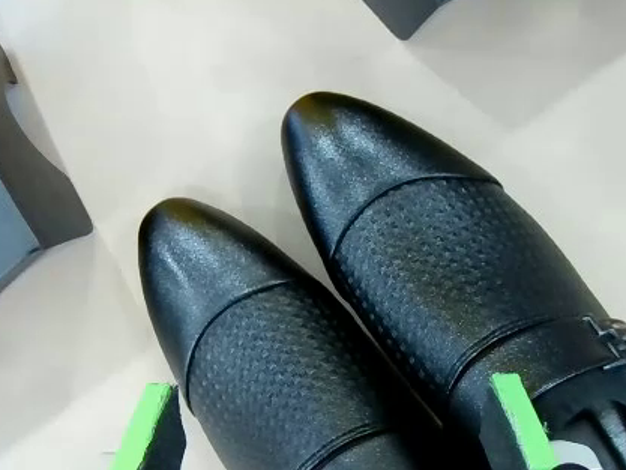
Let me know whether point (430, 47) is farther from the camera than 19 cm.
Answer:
Yes.
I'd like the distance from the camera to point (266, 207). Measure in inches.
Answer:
10.3
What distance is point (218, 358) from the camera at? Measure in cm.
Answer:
20.6
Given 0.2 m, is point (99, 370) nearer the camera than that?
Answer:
No.
